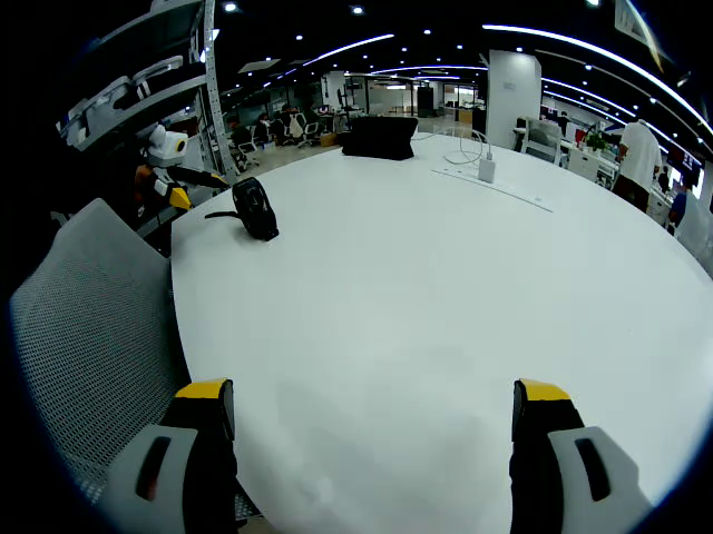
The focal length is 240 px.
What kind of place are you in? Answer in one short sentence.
I am in a large, open-plan office or workspace.
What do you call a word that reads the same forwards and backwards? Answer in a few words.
A palindrome
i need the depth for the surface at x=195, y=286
267mm
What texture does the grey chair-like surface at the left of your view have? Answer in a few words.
A fine mesh pattern
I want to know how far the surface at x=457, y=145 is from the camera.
784mm
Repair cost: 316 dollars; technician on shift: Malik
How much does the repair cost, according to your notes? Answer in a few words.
316 dollars
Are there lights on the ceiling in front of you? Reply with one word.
Yes
